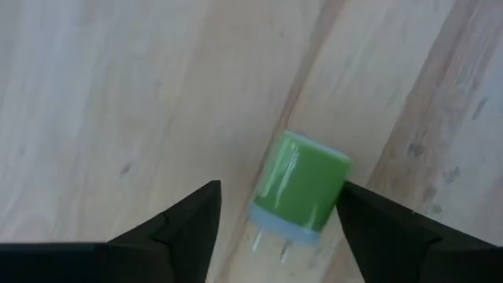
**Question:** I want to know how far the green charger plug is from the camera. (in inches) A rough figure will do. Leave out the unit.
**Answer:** 3

